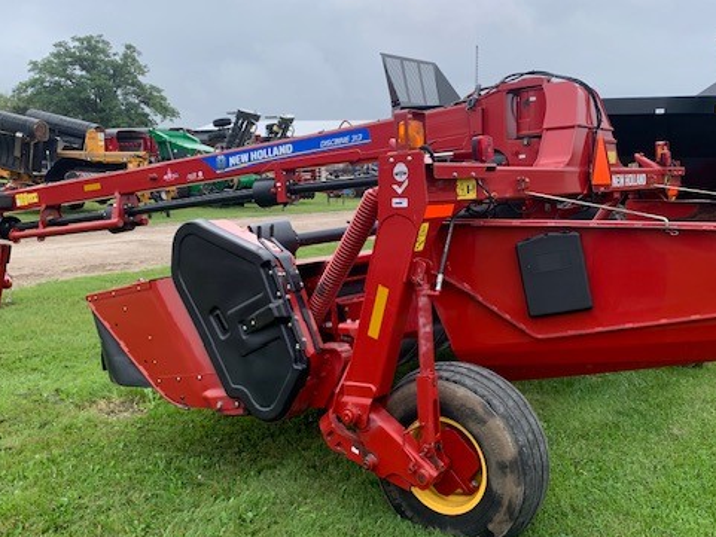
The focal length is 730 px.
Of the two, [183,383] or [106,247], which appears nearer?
[183,383]

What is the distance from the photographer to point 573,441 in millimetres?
3767

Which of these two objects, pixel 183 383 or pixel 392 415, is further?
pixel 183 383

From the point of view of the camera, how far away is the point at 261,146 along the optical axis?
4708mm

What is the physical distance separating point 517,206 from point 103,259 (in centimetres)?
885

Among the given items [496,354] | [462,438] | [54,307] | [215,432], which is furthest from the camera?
[54,307]

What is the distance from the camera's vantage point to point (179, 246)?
10.9ft

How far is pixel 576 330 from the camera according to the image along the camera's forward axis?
10.1 feet

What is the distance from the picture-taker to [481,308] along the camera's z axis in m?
3.30

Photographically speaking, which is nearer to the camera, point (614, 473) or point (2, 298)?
point (614, 473)

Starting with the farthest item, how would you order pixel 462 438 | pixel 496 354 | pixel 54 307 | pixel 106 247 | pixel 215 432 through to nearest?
pixel 106 247 → pixel 54 307 → pixel 215 432 → pixel 496 354 → pixel 462 438

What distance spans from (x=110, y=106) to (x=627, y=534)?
53.0 m

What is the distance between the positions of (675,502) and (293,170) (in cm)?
292

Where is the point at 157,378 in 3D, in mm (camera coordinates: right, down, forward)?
(-974, 536, 3573)

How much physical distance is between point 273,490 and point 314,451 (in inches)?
17.4

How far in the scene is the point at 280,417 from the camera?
10.3ft

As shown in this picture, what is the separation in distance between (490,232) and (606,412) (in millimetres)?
1627

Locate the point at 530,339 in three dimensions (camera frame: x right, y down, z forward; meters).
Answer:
(0.77, 0.32, 3.21)

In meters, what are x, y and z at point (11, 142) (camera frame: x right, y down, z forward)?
(-7.28, -2.66, 15.74)

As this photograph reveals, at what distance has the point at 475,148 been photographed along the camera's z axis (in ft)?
12.4

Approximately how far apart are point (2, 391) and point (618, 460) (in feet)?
12.1

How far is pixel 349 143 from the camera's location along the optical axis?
4.64 m

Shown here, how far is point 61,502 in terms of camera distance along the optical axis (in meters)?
3.20
